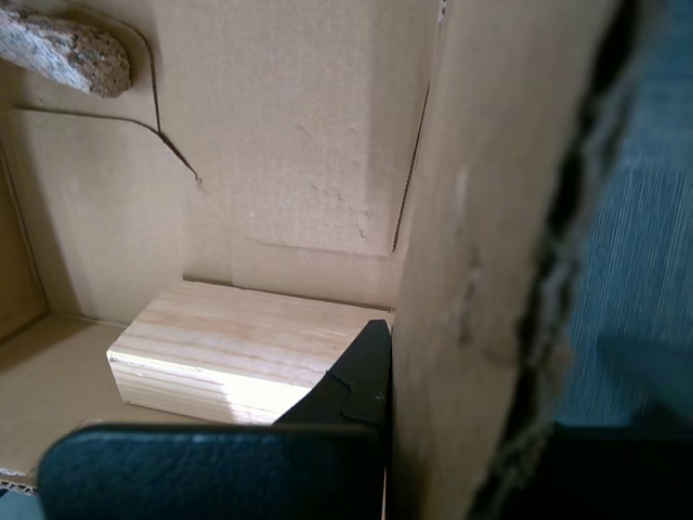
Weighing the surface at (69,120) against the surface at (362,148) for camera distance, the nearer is the surface at (362,148).
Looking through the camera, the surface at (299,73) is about twenty centimetres away.
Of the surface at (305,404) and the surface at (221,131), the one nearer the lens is the surface at (305,404).
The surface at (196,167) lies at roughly twenty-four centimetres from the camera.
